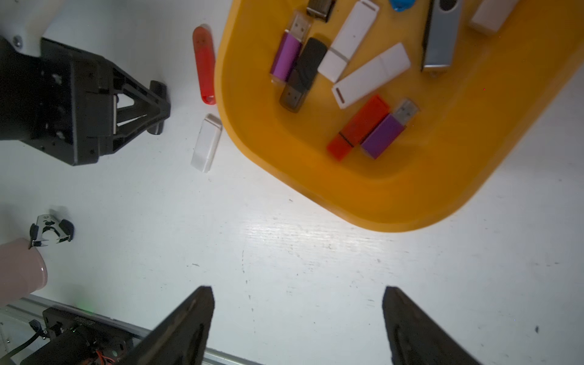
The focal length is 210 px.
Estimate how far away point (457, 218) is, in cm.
16.8
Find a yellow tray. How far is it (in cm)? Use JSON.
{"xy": [455, 96], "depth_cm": 15.0}
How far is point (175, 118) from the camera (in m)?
0.214
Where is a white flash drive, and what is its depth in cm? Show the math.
Position in the image: (359, 20)
Edges: (338, 33), (358, 45)
Apparent size = √((358 - 338)² + (45 - 33)²) = 23 px
Physical size ≈ 1.8 cm
Distance = focal length · physical size / apparent size = 210 · 1.8 / 23 = 16.4 cm
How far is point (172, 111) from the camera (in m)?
0.214
